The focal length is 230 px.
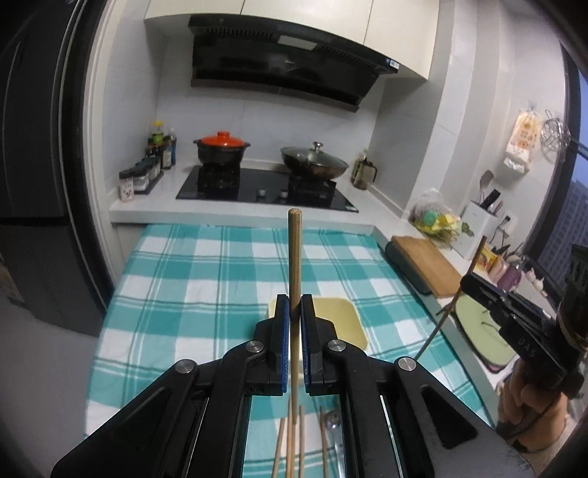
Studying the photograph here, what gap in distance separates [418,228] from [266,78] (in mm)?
1019

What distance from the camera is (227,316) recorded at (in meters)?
0.471

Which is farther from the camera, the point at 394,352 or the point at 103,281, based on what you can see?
the point at 103,281

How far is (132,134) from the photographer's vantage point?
0.677 metres

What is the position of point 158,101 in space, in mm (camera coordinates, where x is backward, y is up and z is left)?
(-864, 743, 699)

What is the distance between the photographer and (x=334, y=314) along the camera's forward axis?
16.36 inches

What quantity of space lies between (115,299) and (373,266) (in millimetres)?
776

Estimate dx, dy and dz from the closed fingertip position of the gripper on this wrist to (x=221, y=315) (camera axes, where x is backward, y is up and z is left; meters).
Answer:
(-0.338, -0.124, 0.155)

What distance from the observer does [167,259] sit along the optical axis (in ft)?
1.868

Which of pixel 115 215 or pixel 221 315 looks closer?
pixel 221 315

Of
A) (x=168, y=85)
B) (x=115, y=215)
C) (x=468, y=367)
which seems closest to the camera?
(x=468, y=367)

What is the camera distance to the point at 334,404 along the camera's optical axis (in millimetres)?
341

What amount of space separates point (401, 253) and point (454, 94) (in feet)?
2.674

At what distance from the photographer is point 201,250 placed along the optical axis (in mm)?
631

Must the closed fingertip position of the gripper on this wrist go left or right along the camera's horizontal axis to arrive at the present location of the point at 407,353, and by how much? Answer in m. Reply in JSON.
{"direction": "right", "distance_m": 0.284}

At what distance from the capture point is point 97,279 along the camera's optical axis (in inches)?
25.92

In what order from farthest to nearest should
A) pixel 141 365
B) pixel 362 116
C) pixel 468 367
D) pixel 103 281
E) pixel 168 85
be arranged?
pixel 362 116, pixel 168 85, pixel 103 281, pixel 468 367, pixel 141 365

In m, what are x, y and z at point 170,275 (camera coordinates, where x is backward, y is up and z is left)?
(-0.524, -0.082, 0.315)

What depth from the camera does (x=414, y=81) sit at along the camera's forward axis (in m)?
0.817

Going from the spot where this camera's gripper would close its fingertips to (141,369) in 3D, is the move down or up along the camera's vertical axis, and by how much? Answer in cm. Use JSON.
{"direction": "down", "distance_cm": 20.0}

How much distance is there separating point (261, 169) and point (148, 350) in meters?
1.064

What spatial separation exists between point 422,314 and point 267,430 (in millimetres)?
532

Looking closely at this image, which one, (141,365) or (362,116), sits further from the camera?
(362,116)

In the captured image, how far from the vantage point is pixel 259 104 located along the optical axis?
1024 millimetres

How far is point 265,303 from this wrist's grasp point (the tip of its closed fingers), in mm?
416

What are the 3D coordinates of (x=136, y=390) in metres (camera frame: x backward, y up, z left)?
(-0.268, -0.261, 0.277)

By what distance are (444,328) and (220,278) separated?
2.090ft
